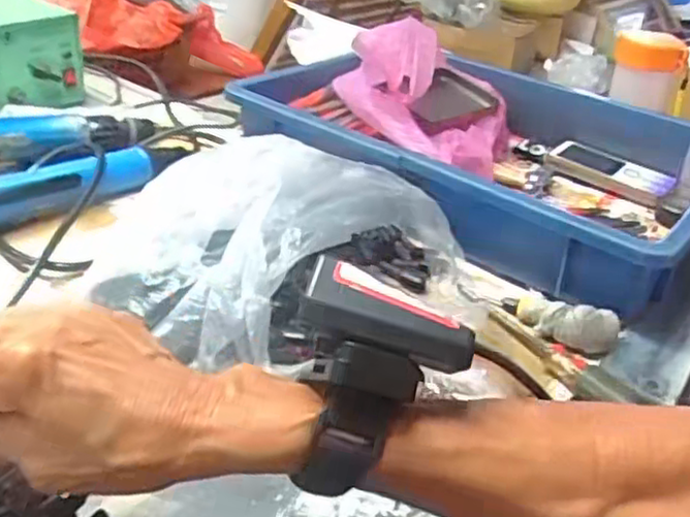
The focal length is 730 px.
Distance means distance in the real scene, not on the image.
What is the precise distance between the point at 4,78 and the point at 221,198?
376 mm

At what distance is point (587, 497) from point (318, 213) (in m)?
0.263

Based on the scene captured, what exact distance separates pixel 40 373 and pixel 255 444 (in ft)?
0.264

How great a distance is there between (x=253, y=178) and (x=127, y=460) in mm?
292

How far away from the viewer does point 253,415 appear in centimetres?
28.8

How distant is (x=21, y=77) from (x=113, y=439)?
1.915 feet

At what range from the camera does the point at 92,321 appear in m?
0.304

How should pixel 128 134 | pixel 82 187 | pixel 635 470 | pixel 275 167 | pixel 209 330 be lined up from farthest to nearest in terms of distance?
pixel 128 134 > pixel 82 187 > pixel 275 167 > pixel 209 330 > pixel 635 470

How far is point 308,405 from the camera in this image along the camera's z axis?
292 millimetres

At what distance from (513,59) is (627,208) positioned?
1.418ft

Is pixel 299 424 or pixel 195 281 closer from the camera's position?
pixel 299 424

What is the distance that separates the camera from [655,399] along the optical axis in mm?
453

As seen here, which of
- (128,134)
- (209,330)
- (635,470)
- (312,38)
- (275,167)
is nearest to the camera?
(635,470)

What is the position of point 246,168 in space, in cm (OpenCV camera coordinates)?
(-7.1, -6.7, 54.1)

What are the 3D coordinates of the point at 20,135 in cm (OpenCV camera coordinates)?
(-27.2, -10.5, 63.3)

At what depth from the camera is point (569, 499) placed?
10.97 inches

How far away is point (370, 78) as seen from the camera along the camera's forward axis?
692 mm

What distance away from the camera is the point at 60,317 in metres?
0.299

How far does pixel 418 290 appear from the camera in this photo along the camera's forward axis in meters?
0.546

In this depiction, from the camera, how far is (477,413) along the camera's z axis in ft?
0.969

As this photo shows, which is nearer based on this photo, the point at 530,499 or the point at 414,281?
the point at 530,499

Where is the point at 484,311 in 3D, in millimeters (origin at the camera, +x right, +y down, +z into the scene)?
(102, 38, 525)

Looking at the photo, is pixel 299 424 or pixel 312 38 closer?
pixel 299 424
